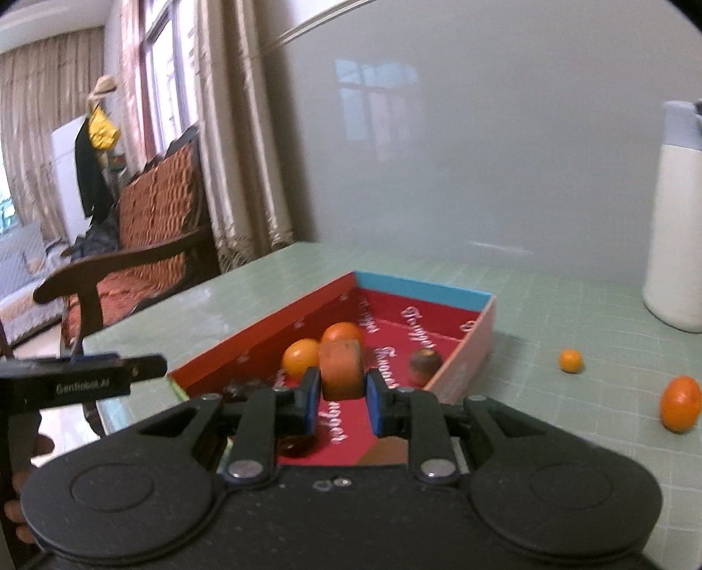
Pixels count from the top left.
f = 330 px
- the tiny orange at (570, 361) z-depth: 24cm
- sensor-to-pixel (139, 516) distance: 4cm
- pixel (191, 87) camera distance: 122cm
